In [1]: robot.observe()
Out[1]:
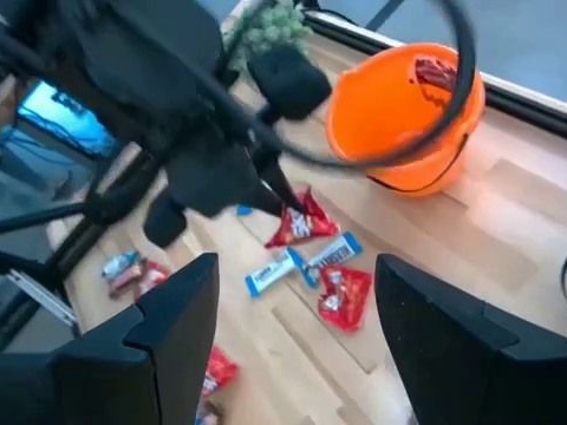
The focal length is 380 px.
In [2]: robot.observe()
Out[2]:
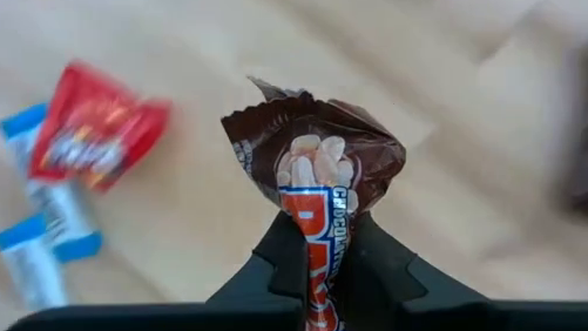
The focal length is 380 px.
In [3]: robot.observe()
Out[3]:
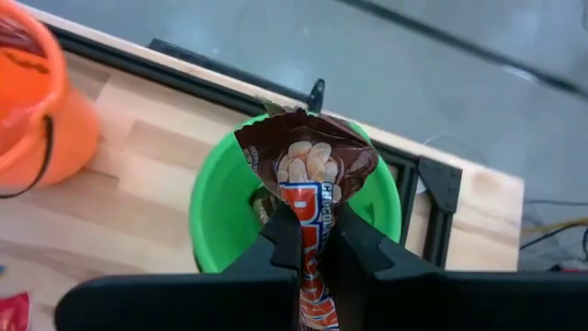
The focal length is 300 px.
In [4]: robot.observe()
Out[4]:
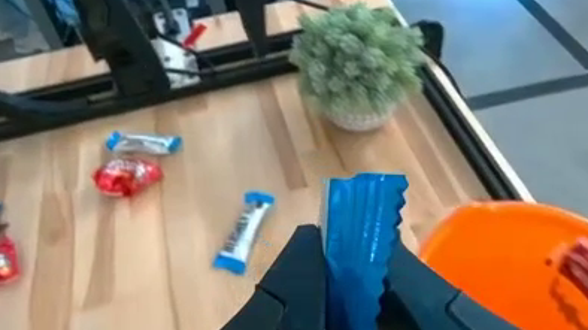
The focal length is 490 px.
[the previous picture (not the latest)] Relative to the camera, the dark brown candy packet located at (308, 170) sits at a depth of nine centimetres.
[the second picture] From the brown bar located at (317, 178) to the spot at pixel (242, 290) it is four centimetres.
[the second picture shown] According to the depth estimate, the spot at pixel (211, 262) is twenty-three centimetres from the camera.
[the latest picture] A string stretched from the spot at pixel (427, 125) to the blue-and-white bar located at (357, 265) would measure fifty-four centimetres.
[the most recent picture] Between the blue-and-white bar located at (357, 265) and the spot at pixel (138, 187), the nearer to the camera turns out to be the blue-and-white bar located at (357, 265).
